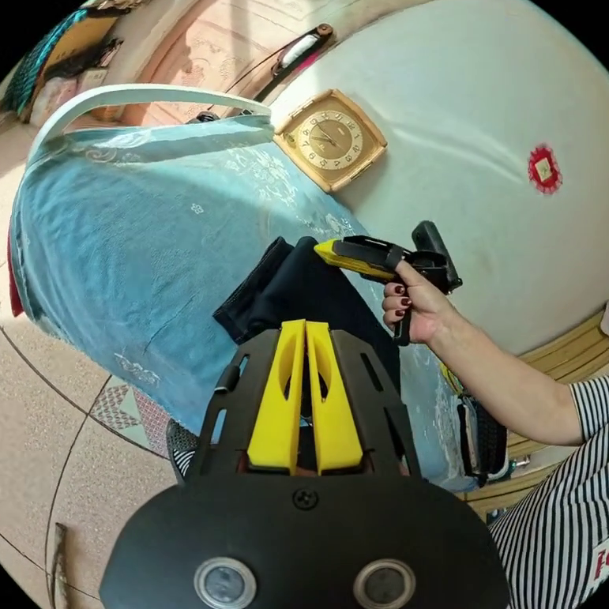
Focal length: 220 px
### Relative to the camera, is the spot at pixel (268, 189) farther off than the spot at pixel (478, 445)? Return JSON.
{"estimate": false}

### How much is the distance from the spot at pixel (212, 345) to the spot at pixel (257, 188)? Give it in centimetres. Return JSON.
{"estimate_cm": 50.2}

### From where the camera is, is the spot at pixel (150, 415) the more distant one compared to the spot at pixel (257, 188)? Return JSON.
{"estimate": true}

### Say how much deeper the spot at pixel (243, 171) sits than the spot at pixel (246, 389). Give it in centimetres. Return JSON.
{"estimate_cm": 51.2}

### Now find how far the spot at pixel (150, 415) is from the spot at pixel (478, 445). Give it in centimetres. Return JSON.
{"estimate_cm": 178.0}

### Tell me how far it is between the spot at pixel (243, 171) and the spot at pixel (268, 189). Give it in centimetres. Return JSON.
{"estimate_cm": 9.7}

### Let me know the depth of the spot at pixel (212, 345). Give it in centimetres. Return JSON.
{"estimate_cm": 30.3}

